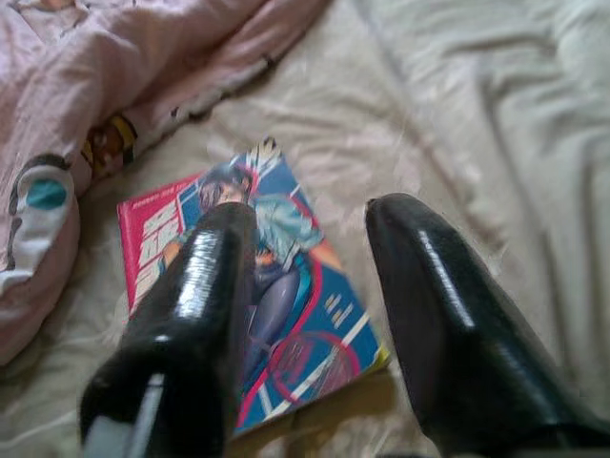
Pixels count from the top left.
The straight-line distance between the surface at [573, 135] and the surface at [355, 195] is 7in.
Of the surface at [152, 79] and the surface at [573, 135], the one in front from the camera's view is the surface at [573, 135].
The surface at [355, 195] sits 11in from the camera.
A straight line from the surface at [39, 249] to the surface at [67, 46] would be 7in long.
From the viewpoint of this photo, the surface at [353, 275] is 9in away.
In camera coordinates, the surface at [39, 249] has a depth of 10in.
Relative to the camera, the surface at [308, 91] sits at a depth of 14in.
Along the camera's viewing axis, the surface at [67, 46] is 12in out.
